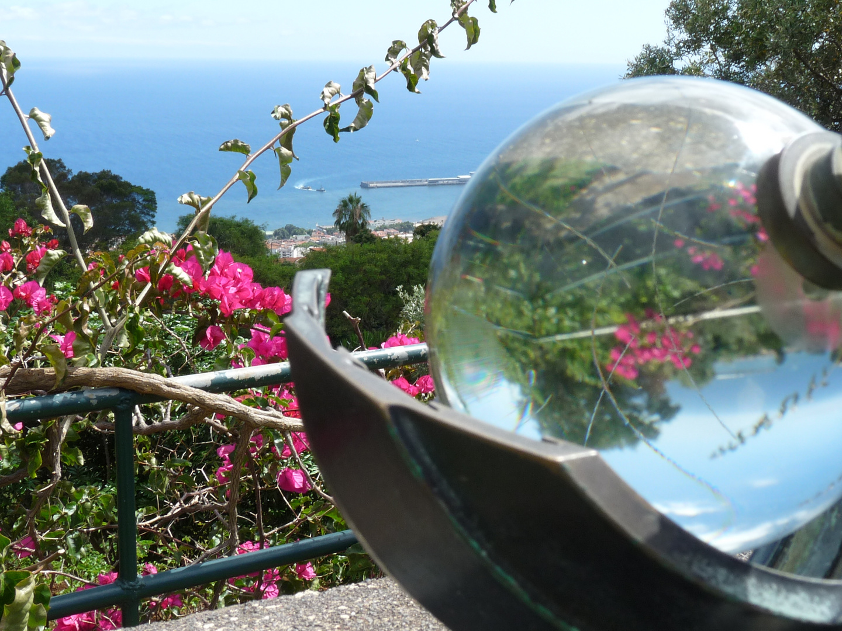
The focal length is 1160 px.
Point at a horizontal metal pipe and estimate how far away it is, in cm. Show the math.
Location: (195, 381)
Edge pixels: (6, 411), (424, 351)
Span in the image = √((424 - 6)² + (411 - 351)²) = 422 px
True span ≈ 85.0 cm
Distance from the camera = focal length × true span / span in the image = 1160 × 85.0 / 422 = 233.6 cm
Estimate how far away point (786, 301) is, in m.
2.08
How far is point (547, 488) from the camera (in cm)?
203.8
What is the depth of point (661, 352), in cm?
208.3
